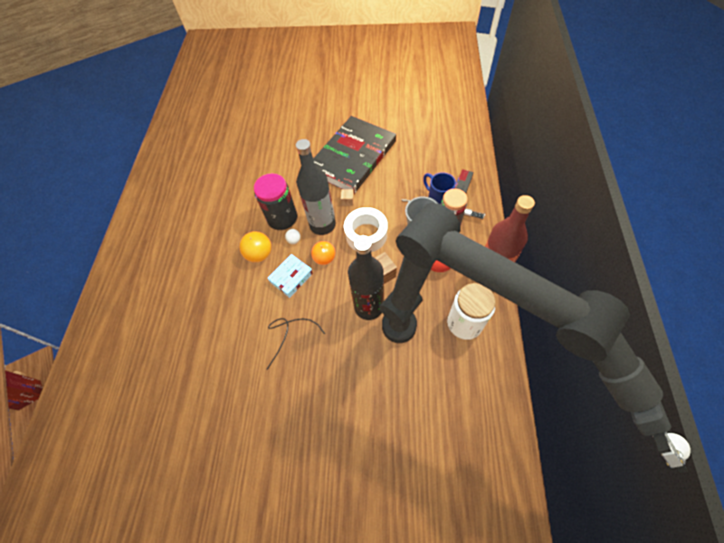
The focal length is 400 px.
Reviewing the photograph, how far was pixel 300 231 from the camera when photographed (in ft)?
3.658

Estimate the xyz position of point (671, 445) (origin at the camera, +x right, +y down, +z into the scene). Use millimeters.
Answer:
(389, 220, 502)

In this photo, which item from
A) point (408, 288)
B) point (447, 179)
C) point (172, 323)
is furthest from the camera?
point (447, 179)

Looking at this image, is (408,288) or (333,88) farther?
(333,88)

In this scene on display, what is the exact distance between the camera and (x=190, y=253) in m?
1.100

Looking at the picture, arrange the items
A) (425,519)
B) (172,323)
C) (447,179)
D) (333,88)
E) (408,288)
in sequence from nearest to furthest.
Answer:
1. (408,288)
2. (425,519)
3. (172,323)
4. (447,179)
5. (333,88)

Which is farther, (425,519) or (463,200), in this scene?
(463,200)

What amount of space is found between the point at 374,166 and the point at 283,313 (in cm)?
51.9

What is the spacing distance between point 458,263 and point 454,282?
1.606 ft

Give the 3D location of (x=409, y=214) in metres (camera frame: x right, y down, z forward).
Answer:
(0.124, -0.148, 1.043)

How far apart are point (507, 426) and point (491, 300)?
0.904 ft

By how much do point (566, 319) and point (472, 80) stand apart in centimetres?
111.7

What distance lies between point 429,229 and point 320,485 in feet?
1.967

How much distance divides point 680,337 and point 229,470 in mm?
1952

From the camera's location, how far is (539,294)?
51.9cm

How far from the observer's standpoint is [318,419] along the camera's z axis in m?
0.879

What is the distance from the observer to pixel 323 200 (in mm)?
981

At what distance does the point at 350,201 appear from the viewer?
112.8 cm

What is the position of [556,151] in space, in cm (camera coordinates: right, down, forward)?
(52.8, -32.6, 108.2)

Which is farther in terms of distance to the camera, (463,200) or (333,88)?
(333,88)

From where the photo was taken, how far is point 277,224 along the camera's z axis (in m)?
1.089

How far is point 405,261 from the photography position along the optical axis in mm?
623

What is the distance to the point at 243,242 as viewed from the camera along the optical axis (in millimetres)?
1024
